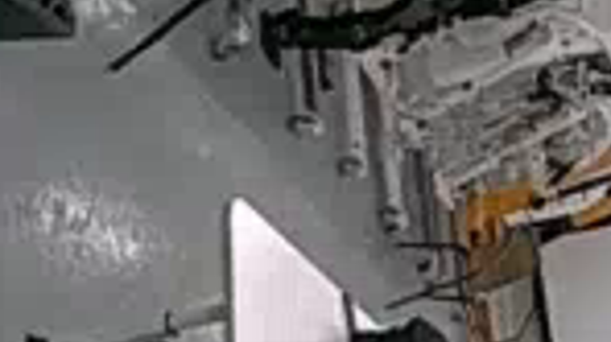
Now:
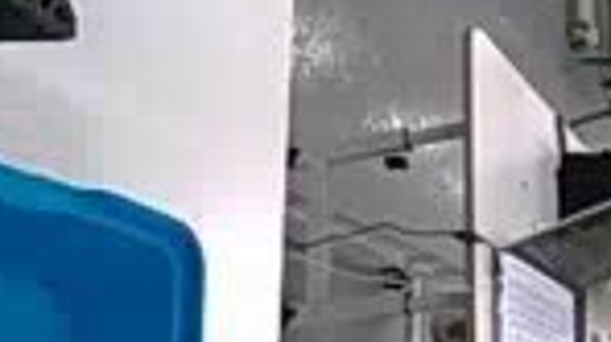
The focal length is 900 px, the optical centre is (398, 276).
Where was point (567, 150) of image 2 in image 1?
[357, 329]
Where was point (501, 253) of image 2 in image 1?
out of view
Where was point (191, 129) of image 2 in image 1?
out of view
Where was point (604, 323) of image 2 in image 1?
out of view
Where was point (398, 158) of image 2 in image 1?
out of view
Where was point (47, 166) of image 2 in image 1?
out of view
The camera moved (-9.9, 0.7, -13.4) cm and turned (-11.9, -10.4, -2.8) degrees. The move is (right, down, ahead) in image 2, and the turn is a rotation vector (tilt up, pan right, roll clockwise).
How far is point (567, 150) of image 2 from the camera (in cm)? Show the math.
Same point in image 1: (357, 329)
Lens distortion: small
Without the rotation = (357, 329) rotated by (11.9, 10.4, 2.8) degrees = (524, 142)
Shift in x = 524 - 567 = -43 px
Pixels from centre = 524 - 398 = 126 px
Depth = (focal length × move right - pixels from centre × move ahead) / shift = (900 × (-9.9) - 126 × (-13.4)) / (-43) = (-8910 - (-1688.4)) / (-43) = -7221.6 / (-43) = 167.9 cm
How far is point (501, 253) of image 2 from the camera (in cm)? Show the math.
Same point in image 1: out of view, so can't triangulate
Estimated depth ≈ 124.8 cm
